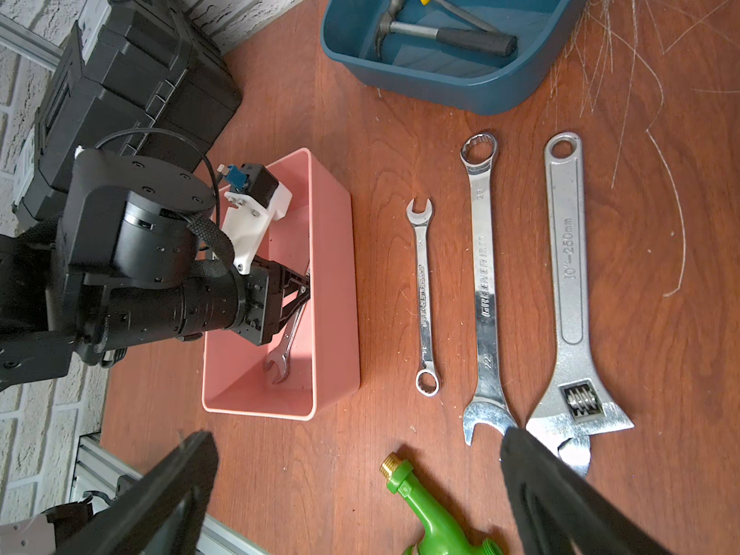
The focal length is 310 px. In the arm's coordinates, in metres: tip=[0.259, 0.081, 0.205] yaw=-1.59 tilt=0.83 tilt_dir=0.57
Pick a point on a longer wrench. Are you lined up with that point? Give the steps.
Longer wrench: at (488, 407)
Where the gripper would land if lowered straight down: (486, 382)
Offset right in the picture: about -0.001 m
Offset up in the picture: about -0.018 m
Picture right, in the arm's axes = (cos(yaw), sin(yaw)) = (cos(-1.59), sin(-1.59)) = (-0.019, -1.000)
Picture up, in the arm's axes = (-sin(yaw), cos(yaw)) = (1.000, -0.019)
Move = offset right * picture right + offset up * picture up = -0.001 * (-0.019, -1.000) + (-0.018) * (1.000, -0.019) = (-0.018, 0.001) m
Target = tip + move = (0.259, 0.081) + (-0.018, 0.001) = (0.241, 0.082) m
Length of the move = sqrt((-0.018)^2 + 0.001^2) = 0.018 m
Lined up (within 0.02 m)? 0.018 < 0.02, so yes
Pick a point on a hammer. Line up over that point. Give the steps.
Hammer: at (482, 41)
Where the gripper would land if lowered straight down: (486, 382)
Offset right in the picture: about 0.016 m
Offset up in the picture: about 0.291 m
Picture right, in the arm's axes = (cos(yaw), sin(yaw)) = (cos(-1.59), sin(-1.59)) = (-0.019, -1.000)
Picture up, in the arm's axes = (-sin(yaw), cos(yaw)) = (1.000, -0.019)
Move = offset right * picture right + offset up * picture up = 0.016 * (-0.019, -1.000) + 0.291 * (1.000, -0.019) = (0.291, -0.022) m
Target = tip + move = (0.259, 0.081) + (0.291, -0.022) = (0.550, 0.059) m
Length of the move = sqrt(0.291^2 + (-0.022)^2) = 0.292 m
Lined up before the move (within 0.02 m)? 0.292 >= 0.02, so no
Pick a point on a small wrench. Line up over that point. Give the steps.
Small wrench: at (420, 218)
Where the gripper would land if lowered straight down: (486, 382)
Offset right in the picture: about -0.055 m
Offset up in the picture: about 0.144 m
Picture right, in the arm's axes = (cos(yaw), sin(yaw)) = (cos(-1.59), sin(-1.59)) = (-0.019, -1.000)
Picture up, in the arm's axes = (-sin(yaw), cos(yaw)) = (1.000, -0.019)
Move = offset right * picture right + offset up * picture up = -0.055 * (-0.019, -1.000) + 0.144 * (1.000, -0.019) = (0.145, 0.052) m
Target = tip + move = (0.259, 0.081) + (0.145, 0.052) = (0.404, 0.133) m
Length of the move = sqrt(0.145^2 + 0.052^2) = 0.154 m
Lined up before the move (within 0.02 m)? 0.154 >= 0.02, so no
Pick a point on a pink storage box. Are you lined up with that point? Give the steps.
Pink storage box: at (312, 234)
Where the gripper would land if lowered straight down: (486, 382)
Offset right in the picture: about -0.126 m
Offset up in the picture: about 0.118 m
Picture right, in the arm's axes = (cos(yaw), sin(yaw)) = (cos(-1.59), sin(-1.59)) = (-0.019, -1.000)
Picture up, in the arm's axes = (-sin(yaw), cos(yaw)) = (1.000, -0.019)
Move = offset right * picture right + offset up * picture up = -0.126 * (-0.019, -1.000) + 0.118 * (1.000, -0.019) = (0.120, 0.124) m
Target = tip + move = (0.259, 0.081) + (0.120, 0.124) = (0.379, 0.205) m
Length of the move = sqrt(0.120^2 + 0.124^2) = 0.173 m
Lined up (within 0.02 m)? 0.173 >= 0.02, so no
